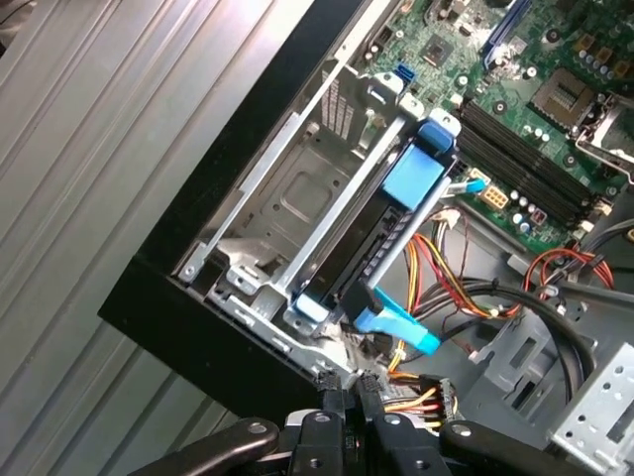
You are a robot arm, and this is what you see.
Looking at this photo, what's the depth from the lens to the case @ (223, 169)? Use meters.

0.18 m

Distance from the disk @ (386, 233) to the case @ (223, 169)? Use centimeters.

9 cm

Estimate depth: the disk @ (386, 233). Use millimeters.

202 mm

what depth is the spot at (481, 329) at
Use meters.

0.35 m

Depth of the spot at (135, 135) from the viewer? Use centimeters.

36 cm

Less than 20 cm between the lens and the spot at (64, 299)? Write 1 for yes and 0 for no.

0

